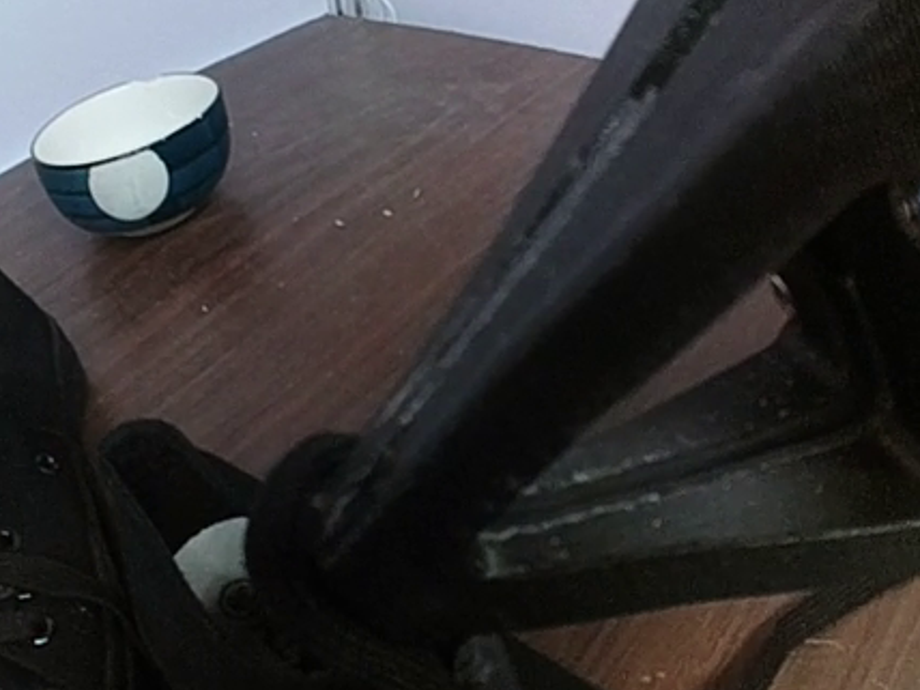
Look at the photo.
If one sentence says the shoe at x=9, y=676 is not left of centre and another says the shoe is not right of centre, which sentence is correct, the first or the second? The second
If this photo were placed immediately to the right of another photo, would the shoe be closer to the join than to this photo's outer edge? Yes
